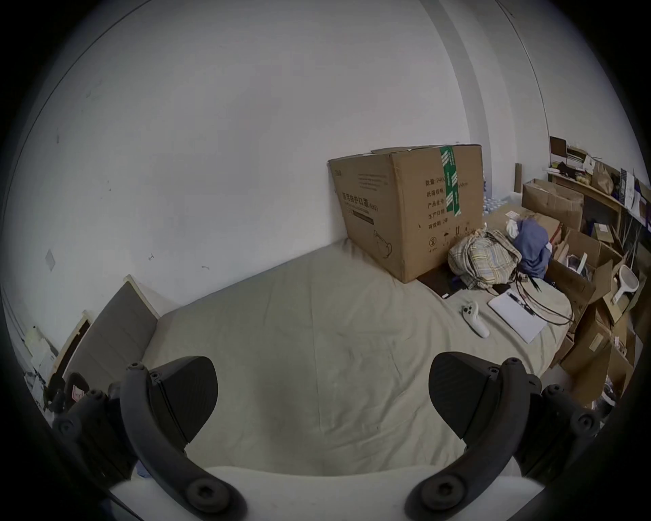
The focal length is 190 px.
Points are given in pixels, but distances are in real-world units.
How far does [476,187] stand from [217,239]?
55.88 inches

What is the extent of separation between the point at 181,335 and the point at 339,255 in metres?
1.01

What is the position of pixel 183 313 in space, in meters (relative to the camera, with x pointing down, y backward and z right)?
(0.337, -1.008, -0.917)

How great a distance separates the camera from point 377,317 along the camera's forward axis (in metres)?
0.66

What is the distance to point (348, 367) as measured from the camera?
0.52m

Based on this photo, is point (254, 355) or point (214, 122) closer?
point (254, 355)

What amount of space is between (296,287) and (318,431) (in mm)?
666

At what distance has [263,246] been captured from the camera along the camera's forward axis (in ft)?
3.84

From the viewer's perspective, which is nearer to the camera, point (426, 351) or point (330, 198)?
point (426, 351)

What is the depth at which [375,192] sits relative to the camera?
2.394 ft

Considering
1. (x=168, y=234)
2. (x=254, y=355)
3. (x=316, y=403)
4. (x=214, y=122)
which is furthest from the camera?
(x=168, y=234)

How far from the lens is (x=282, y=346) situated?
25.43 inches

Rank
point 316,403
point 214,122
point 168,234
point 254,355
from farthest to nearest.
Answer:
point 168,234 → point 214,122 → point 254,355 → point 316,403

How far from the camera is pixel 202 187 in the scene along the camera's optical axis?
909 millimetres

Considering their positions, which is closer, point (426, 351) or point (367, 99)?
point (426, 351)

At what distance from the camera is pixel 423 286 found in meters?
0.72

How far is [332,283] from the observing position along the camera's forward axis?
0.91 meters

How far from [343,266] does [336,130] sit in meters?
0.81

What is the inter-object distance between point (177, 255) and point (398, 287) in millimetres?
1273

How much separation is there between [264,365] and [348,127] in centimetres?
130.0

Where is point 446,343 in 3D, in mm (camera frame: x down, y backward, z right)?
(246, -479, 364)

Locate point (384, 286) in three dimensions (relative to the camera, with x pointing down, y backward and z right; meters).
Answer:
(0.107, -0.788, 0.248)

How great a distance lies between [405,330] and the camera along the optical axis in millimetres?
572
